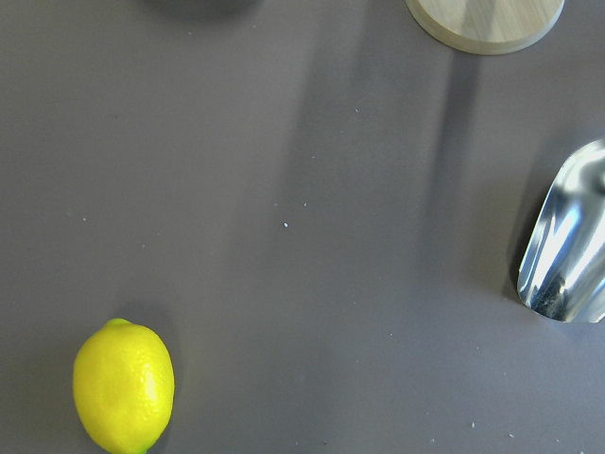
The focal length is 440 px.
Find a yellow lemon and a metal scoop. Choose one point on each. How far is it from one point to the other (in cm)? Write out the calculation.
Yellow lemon: pixel (123, 366), depth: about 28.4 cm
Metal scoop: pixel (561, 270), depth: about 33.1 cm
Gap across the image: about 31.9 cm
Depth gap = 33.1 - 28.4 = 4.7 cm
Straight-line distance = sqrt(gap across the image^2 + depth gap^2) = sqrt(31.9^2 + 4.7^2) = 32.2 cm
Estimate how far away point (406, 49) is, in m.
0.396
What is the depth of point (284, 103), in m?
0.384
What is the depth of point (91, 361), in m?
0.285
